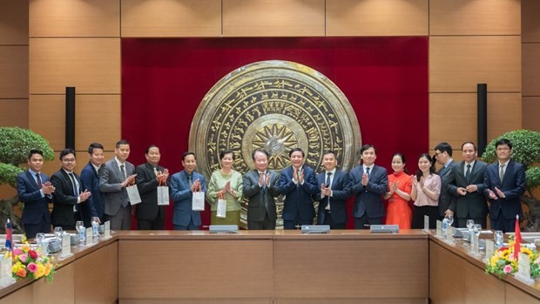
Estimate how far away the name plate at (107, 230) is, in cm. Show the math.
Edges: (106, 221), (107, 237)
True span: about 11.2 cm
Span in the image = sqrt((107 - 106)^2 + (237 - 221)^2) = 16 px
Focal length: about 710 px
Distance from the camera = focal length * true span / span in the image = 710 * 11.2 / 16 = 497.0 cm
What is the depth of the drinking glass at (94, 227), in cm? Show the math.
Edges: (94, 216), (96, 236)
True span: about 13.3 cm
Span in the image = sqrt((96 - 94)^2 + (236 - 216)^2) = 20 px
Distance from the camera = focal length * true span / span in the image = 710 * 13.3 / 20 = 472.1 cm
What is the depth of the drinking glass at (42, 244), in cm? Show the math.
Edges: (39, 233), (45, 255)
True span: about 12.0 cm
Span in the image = sqrt((45 - 39)^2 + (255 - 233)^2) = 23 px
Distance from the camera = focal length * true span / span in the image = 710 * 12.0 / 23 = 370.4 cm
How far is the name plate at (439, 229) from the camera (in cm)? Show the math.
Edges: (439, 220), (439, 236)
True span: about 11.3 cm
Span in the image = 236 - 220 = 16 px
Distance from the camera = focal length * true span / span in the image = 710 * 11.3 / 16 = 501.4 cm
